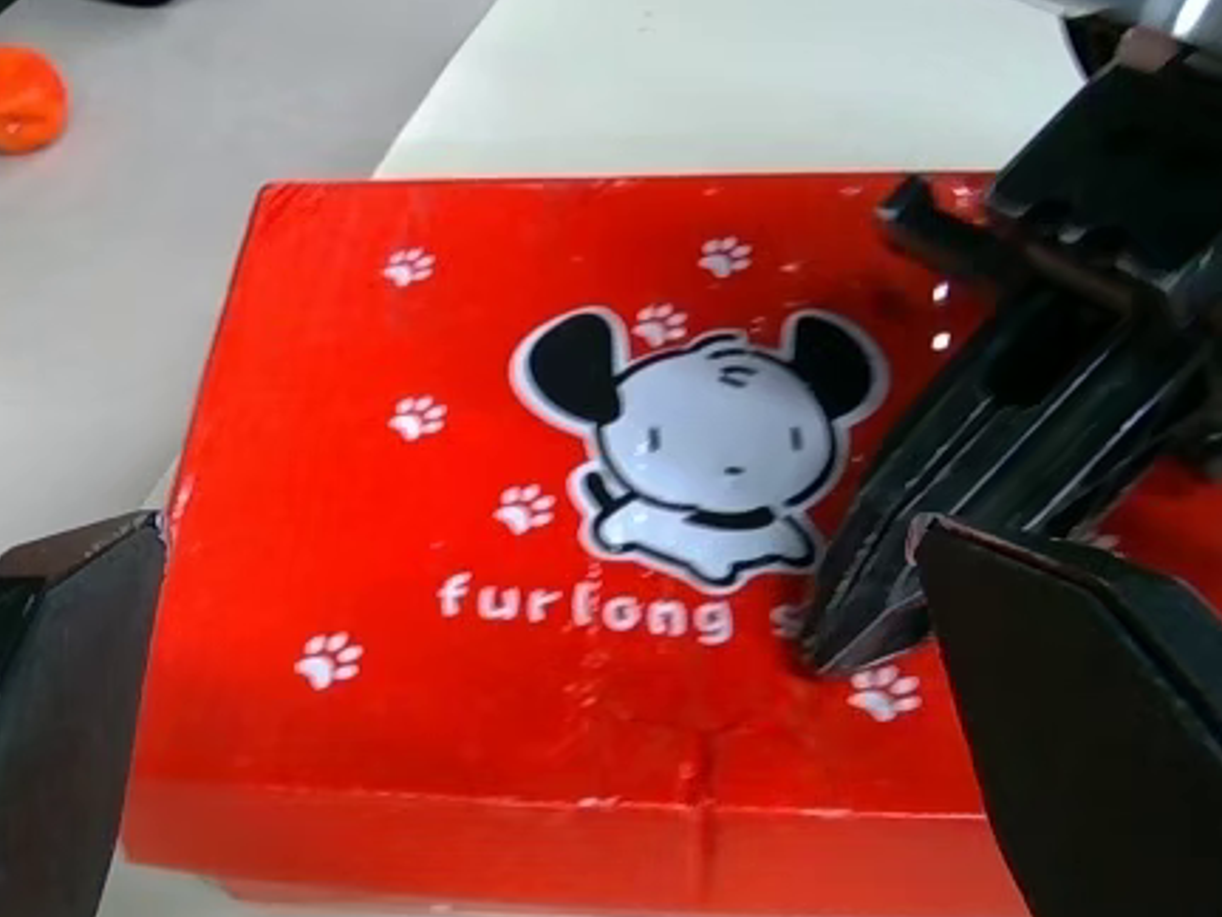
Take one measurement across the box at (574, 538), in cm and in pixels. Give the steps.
Physical span ≈ 15.7 cm
Opposite edges: (574, 182), (574, 909)
Span in the image = 909 - 182 = 727 px
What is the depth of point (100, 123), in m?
0.436
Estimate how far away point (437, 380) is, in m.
0.228
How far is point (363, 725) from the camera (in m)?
0.188
